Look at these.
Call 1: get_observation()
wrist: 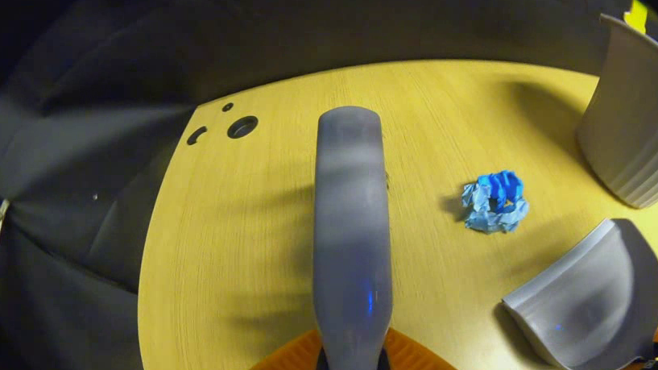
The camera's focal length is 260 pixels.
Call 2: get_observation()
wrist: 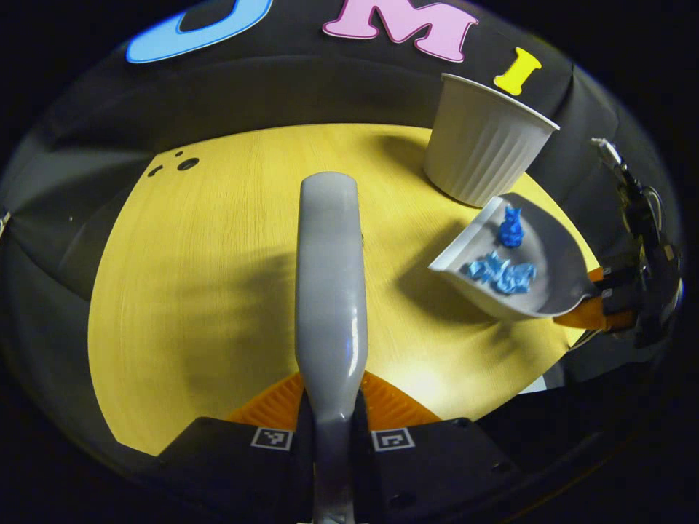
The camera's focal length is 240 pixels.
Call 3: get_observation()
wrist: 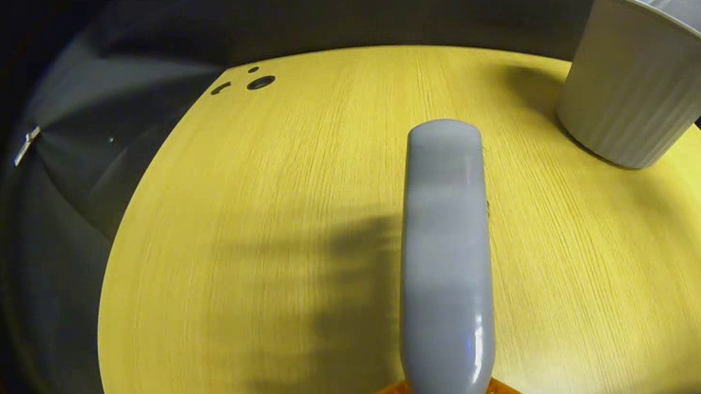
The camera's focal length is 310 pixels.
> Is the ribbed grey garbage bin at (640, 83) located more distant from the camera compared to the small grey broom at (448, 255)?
yes
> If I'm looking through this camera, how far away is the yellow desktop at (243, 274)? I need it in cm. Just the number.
28.0
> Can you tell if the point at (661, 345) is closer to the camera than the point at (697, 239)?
yes
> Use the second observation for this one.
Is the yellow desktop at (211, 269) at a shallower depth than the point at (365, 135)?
yes
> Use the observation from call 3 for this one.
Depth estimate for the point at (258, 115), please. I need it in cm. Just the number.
45.7
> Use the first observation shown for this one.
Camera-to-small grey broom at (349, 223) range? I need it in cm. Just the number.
10.9
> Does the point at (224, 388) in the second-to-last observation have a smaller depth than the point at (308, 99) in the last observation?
yes
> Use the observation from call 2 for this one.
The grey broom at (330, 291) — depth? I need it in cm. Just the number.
11.0
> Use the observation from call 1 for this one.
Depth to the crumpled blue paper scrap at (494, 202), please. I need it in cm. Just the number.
20.8
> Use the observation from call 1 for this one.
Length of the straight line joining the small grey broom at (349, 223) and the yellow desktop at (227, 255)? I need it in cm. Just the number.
19.4
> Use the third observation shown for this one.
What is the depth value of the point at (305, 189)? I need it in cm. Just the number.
33.4
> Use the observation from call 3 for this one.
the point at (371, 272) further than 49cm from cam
no
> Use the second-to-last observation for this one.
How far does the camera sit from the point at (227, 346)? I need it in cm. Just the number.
16.2
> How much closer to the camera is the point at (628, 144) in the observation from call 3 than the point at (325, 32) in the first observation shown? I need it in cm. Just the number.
7.8
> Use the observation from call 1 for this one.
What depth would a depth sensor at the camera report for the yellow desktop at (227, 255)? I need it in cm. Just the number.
24.9
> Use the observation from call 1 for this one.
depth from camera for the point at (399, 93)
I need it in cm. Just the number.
35.8
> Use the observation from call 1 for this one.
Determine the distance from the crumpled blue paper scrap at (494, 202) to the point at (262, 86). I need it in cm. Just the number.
43.1
